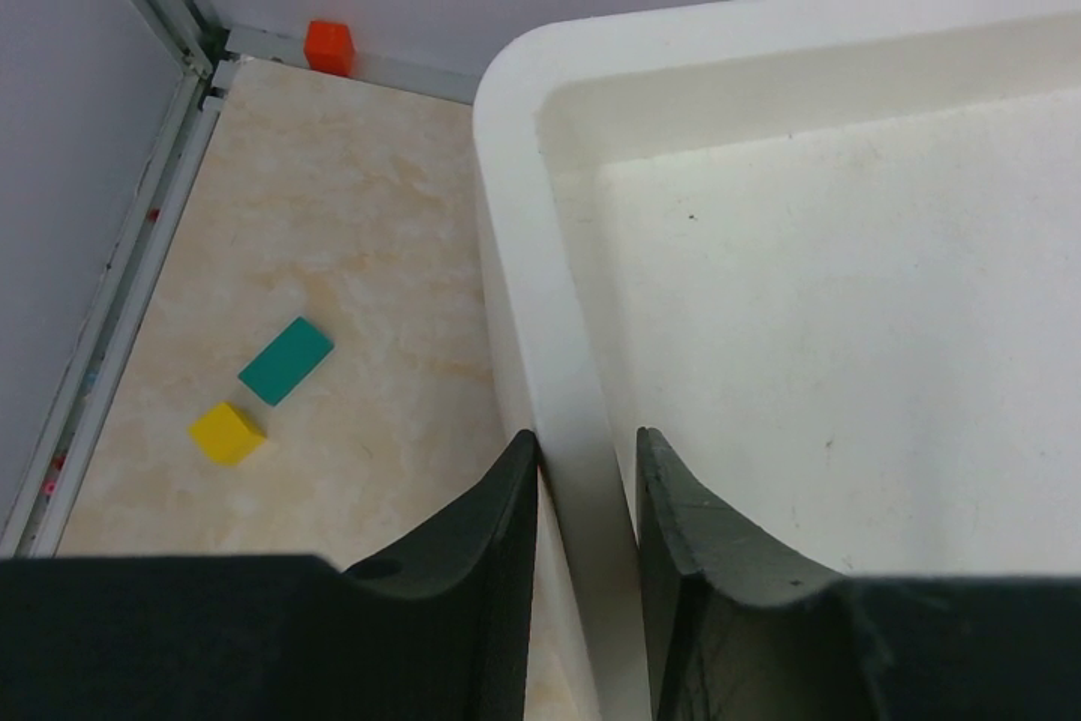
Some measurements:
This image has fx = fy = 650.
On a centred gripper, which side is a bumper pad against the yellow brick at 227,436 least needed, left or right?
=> Right.
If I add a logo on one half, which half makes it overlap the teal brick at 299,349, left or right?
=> Left.
